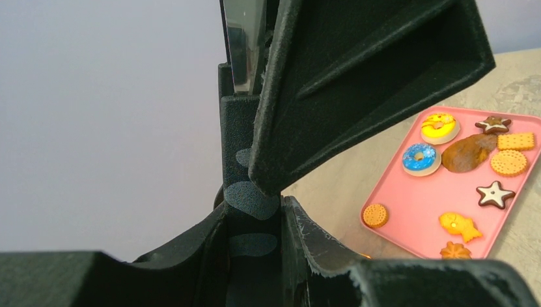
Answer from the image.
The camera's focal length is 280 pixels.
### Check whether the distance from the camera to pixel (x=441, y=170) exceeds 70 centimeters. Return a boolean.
false

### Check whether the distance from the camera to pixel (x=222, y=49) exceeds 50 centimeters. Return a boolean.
true

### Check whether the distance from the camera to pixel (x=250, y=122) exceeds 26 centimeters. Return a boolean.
false

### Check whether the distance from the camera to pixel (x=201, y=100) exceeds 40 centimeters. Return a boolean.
true

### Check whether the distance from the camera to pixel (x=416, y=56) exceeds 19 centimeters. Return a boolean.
false

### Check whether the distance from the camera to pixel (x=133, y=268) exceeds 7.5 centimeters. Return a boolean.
false

